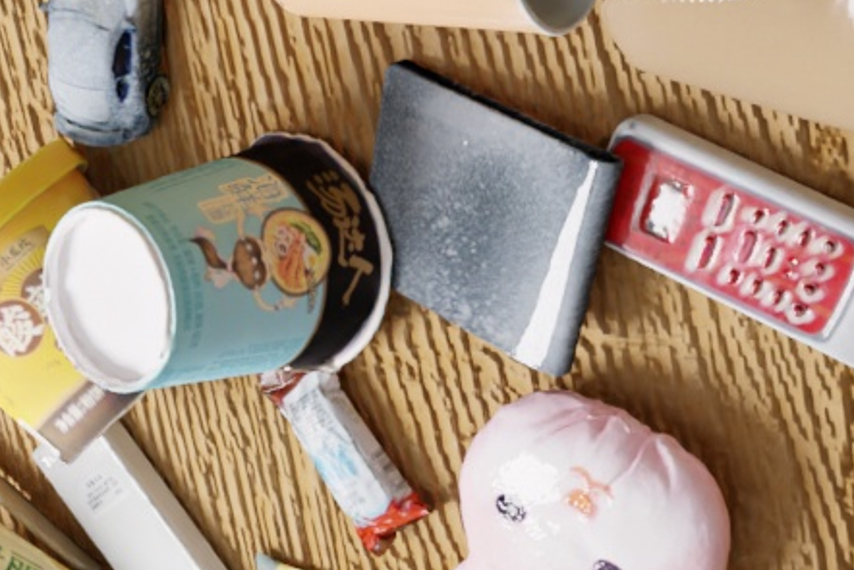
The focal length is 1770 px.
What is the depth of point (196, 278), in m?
0.70
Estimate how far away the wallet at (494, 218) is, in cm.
73.5
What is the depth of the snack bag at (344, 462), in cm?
82.8
